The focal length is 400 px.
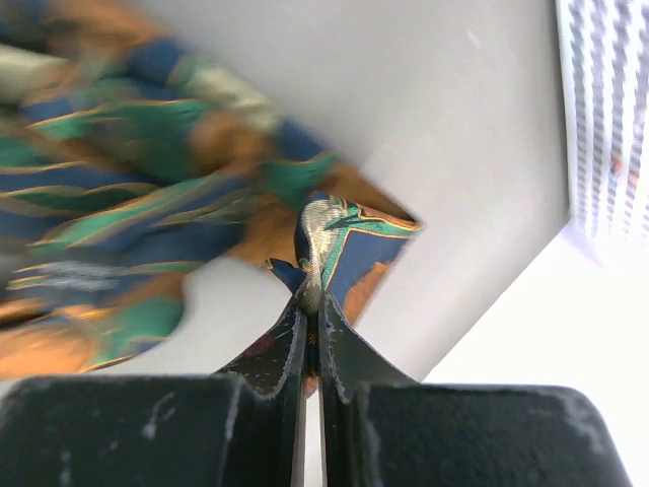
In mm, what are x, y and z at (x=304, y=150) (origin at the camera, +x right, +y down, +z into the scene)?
(-9, -42, 173)

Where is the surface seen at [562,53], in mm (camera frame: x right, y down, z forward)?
(137, -111, 226)

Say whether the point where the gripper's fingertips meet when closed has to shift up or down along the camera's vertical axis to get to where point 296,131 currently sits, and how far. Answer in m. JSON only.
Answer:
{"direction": "up", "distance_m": 0.070}

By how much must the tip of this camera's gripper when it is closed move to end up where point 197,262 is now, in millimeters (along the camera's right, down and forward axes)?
(-47, -14, 9)

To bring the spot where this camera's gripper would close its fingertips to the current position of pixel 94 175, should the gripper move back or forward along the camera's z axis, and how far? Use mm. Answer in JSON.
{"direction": "back", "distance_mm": 18}

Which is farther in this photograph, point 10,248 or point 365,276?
point 365,276

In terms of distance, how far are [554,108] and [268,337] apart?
26.3 centimetres

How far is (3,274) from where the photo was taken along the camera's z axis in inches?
4.84

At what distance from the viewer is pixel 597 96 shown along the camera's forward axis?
218 millimetres

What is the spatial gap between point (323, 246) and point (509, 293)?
29.7 cm

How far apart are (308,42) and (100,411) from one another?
0.16m

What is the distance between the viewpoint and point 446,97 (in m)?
0.21

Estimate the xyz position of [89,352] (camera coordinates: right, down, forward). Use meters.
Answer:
(-0.086, 0.039, 0.144)

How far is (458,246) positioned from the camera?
11.45 inches

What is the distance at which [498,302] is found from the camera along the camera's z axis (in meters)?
0.38

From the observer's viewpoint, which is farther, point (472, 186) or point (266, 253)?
point (472, 186)

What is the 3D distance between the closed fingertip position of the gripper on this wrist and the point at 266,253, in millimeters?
51

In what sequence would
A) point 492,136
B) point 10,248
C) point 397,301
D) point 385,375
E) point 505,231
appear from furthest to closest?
point 505,231, point 397,301, point 492,136, point 10,248, point 385,375

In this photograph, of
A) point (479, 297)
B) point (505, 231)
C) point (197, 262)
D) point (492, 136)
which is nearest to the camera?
point (197, 262)

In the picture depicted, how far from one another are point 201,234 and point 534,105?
22.4 centimetres

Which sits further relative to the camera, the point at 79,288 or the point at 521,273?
the point at 521,273

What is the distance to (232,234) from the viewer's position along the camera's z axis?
0.565 ft

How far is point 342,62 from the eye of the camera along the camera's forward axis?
0.17m

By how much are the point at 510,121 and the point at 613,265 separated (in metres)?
0.19

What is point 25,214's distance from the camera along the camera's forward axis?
12.3cm

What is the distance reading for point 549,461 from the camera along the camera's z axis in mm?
31

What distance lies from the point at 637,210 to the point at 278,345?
26.6cm
